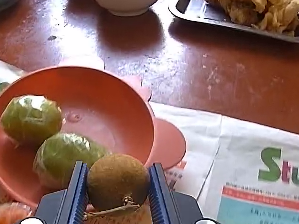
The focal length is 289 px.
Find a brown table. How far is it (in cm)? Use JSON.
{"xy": [121, 45], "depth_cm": 35.2}
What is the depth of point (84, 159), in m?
0.18
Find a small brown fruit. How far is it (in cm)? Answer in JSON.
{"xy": [119, 181], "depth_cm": 10.8}
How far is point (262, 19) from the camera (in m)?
0.36
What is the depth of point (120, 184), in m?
0.11
